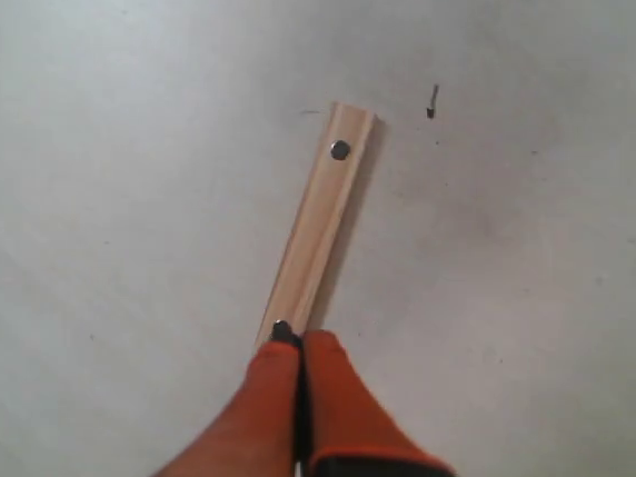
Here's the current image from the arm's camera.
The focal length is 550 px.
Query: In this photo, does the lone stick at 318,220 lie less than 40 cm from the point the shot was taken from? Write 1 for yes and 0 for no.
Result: 1
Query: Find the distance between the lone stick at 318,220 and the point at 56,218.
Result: 11.8 cm
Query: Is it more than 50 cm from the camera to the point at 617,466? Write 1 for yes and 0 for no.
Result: 0
